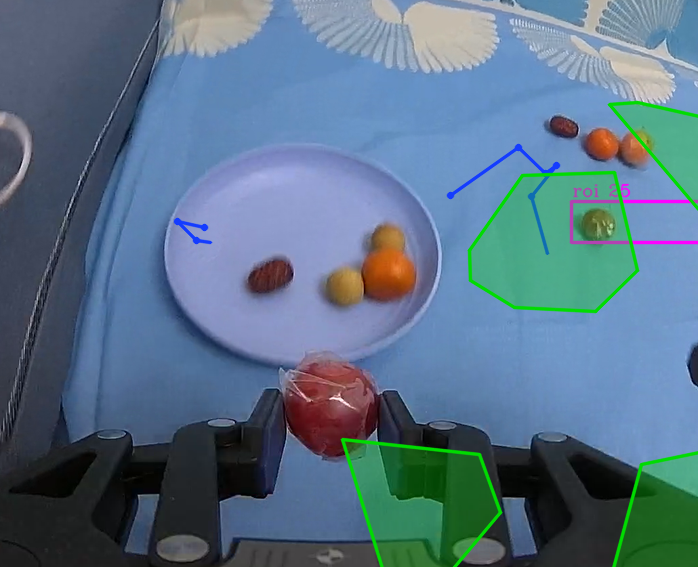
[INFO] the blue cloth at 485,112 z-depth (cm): 51.1
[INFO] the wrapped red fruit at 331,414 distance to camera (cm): 13.5
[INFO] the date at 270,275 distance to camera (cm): 34.4
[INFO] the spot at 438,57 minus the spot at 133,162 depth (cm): 16.1
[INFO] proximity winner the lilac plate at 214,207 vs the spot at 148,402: spot at 148,402
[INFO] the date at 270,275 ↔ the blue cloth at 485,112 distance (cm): 31.8
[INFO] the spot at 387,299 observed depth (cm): 35.3
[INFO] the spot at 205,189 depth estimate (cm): 38.0
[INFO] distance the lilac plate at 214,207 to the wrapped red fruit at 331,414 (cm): 28.4
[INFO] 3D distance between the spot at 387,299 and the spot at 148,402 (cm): 17.6
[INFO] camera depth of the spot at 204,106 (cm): 47.0
